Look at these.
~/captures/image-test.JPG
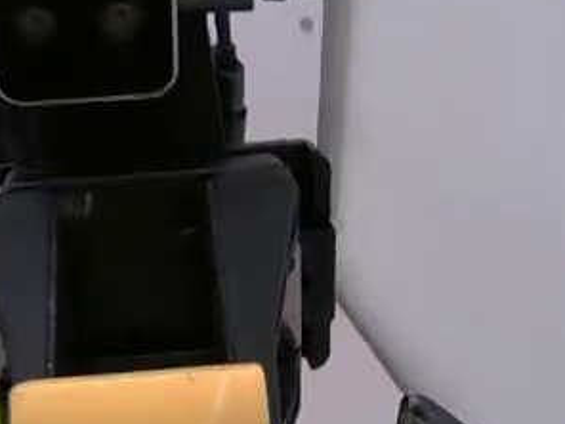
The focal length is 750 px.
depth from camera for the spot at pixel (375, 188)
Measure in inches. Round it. 32 inches
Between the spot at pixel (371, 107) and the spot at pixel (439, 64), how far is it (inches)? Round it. 6 inches
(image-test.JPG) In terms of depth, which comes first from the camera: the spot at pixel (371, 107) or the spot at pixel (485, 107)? The spot at pixel (485, 107)
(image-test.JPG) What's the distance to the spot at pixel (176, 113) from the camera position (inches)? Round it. 7 inches
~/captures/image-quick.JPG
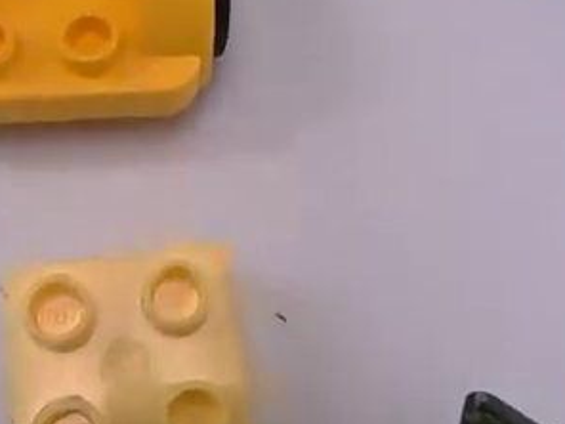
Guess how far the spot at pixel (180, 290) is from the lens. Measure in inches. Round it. 4 inches
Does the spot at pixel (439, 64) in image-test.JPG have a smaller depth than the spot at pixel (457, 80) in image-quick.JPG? No
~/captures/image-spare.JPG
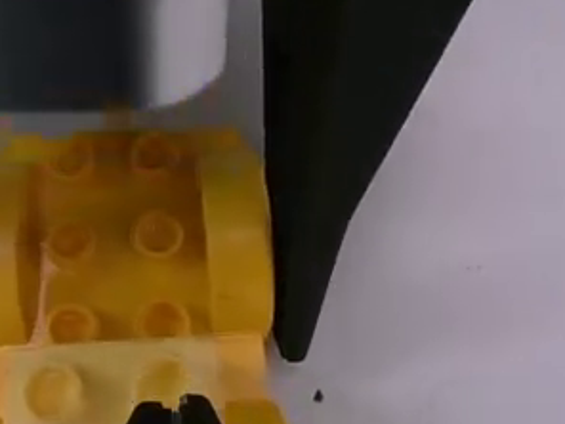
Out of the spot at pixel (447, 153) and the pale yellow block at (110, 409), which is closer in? The pale yellow block at (110, 409)
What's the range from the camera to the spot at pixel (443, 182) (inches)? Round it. 7 inches
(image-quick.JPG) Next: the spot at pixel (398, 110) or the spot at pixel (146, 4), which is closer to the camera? The spot at pixel (146, 4)
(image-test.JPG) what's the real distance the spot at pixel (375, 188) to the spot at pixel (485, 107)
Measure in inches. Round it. 9 inches
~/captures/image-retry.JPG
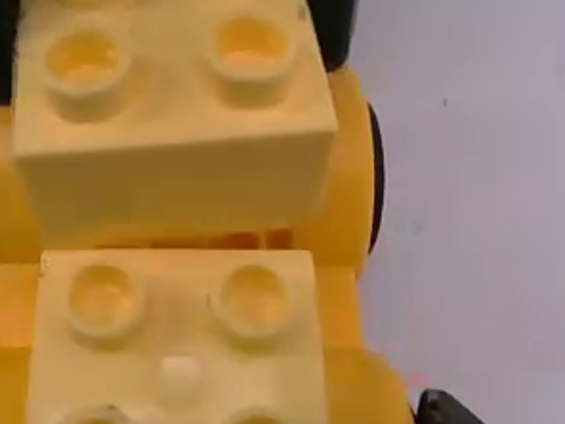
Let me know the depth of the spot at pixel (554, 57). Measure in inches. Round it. 6 inches
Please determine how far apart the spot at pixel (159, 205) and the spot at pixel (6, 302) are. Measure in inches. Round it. 1 inch
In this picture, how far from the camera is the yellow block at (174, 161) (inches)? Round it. 3 inches
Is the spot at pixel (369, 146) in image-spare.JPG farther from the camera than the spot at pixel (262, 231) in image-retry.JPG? Yes
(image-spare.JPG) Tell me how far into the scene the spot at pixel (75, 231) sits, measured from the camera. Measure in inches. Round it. 5 inches
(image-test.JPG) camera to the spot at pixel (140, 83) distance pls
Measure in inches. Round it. 7 inches
